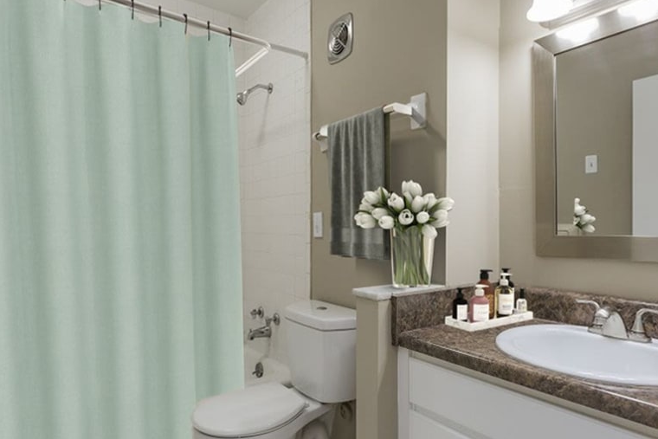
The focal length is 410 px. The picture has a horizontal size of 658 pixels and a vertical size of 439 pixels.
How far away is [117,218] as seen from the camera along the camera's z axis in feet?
5.16

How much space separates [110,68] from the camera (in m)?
1.57

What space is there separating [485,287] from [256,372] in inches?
59.9

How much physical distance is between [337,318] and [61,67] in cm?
134

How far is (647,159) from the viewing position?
1165mm

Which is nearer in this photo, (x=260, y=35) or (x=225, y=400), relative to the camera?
(x=225, y=400)

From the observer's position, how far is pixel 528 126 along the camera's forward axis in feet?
4.82

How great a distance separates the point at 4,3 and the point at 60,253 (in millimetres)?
837

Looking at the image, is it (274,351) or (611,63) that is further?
(274,351)

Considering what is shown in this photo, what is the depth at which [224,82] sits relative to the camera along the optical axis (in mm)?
1809

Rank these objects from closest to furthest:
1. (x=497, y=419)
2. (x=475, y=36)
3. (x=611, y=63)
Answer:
1. (x=497, y=419)
2. (x=611, y=63)
3. (x=475, y=36)

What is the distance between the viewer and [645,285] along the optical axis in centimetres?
117

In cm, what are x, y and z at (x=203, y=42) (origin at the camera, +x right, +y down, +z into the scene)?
(-53, -74, 177)

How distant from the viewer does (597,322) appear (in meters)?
1.14

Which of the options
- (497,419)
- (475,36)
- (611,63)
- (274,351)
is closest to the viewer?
(497,419)

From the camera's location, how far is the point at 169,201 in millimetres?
1673

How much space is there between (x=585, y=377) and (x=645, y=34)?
1038mm

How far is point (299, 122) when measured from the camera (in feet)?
7.54

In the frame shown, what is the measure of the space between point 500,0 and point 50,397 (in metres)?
2.19

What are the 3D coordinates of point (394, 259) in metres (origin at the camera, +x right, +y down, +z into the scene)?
(0.23, 0.14, 1.40)

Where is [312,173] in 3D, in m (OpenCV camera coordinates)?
(-0.09, -0.25, 2.21)

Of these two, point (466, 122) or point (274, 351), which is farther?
point (274, 351)

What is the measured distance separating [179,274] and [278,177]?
979 mm
